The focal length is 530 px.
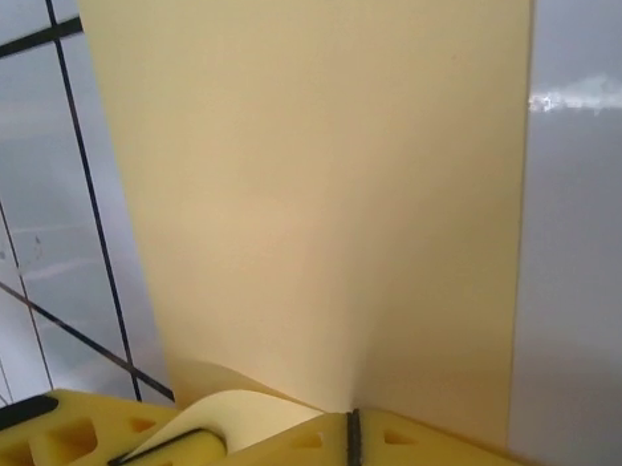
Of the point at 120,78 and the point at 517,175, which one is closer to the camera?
the point at 517,175

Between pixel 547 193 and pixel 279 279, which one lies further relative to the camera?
pixel 279 279

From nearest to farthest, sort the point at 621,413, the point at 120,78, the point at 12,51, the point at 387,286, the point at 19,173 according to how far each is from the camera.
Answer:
the point at 621,413 < the point at 387,286 < the point at 120,78 < the point at 12,51 < the point at 19,173

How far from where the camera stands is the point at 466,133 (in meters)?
0.064

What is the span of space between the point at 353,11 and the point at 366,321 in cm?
4.7

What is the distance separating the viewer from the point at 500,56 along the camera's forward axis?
0.058 meters

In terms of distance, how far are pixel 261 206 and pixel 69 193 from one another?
0.313 ft

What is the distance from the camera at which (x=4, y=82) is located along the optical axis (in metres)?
0.182

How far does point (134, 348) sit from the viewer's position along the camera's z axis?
16.3cm

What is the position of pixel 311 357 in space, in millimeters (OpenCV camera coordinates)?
(0, 24, 99)

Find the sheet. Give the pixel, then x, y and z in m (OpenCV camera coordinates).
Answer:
(318, 161), at (0.001, -0.011, 0.083)

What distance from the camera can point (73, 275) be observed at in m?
0.185

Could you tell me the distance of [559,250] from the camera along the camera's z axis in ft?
0.193

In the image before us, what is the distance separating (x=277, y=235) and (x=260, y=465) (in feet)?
0.132

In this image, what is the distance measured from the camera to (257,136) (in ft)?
0.305

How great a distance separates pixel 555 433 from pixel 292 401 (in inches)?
2.22

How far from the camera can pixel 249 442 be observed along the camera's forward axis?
0.123 m

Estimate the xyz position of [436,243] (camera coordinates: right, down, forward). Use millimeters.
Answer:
(17, 1, 71)
